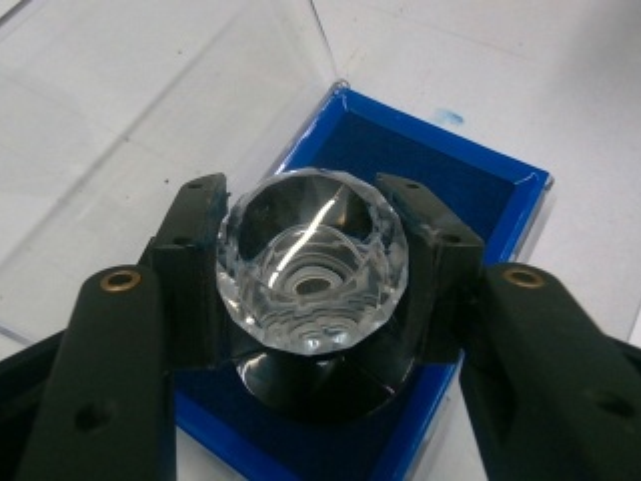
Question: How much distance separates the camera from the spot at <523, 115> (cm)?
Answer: Approximately 18.7 cm

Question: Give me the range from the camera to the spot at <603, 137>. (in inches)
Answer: Approximately 7.2 in

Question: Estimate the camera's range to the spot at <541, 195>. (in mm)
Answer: Approximately 155 mm

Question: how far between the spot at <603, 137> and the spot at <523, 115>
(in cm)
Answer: Approximately 3.1 cm

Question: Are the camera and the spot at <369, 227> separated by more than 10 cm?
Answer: No

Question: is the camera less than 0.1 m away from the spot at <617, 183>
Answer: No

